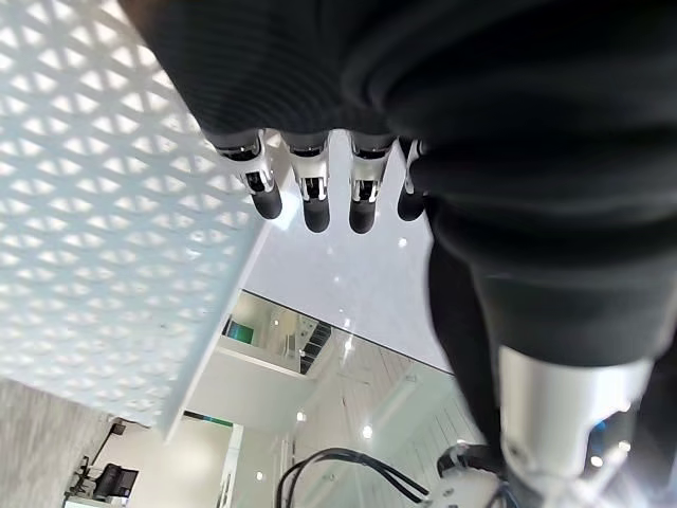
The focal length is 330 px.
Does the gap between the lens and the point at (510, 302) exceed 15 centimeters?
Nope

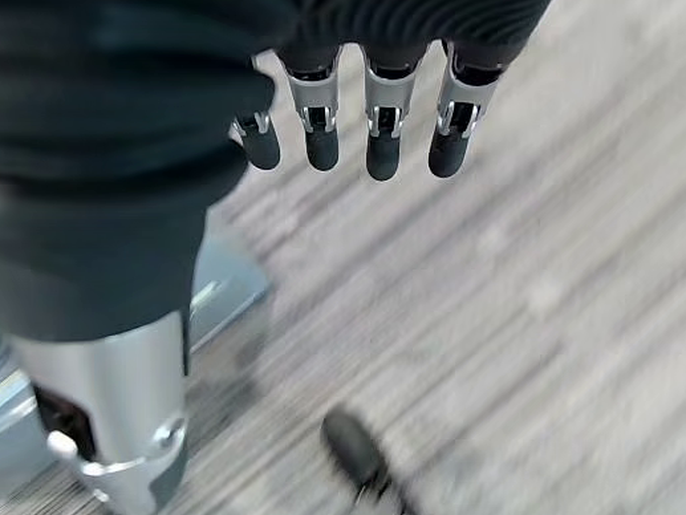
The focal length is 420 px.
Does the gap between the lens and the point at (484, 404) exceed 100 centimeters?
Nope

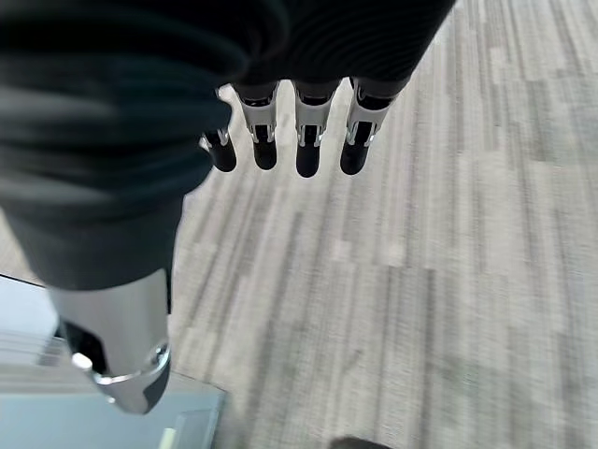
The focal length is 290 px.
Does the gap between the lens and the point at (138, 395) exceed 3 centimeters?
Yep

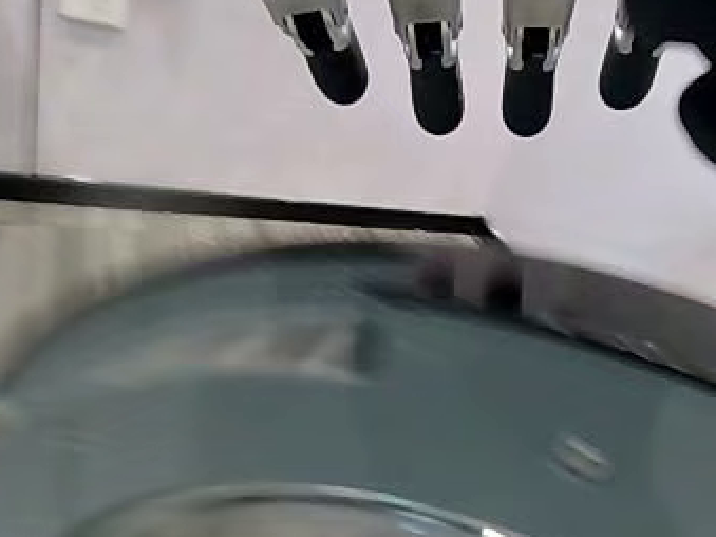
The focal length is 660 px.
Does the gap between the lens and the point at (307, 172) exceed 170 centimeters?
Nope

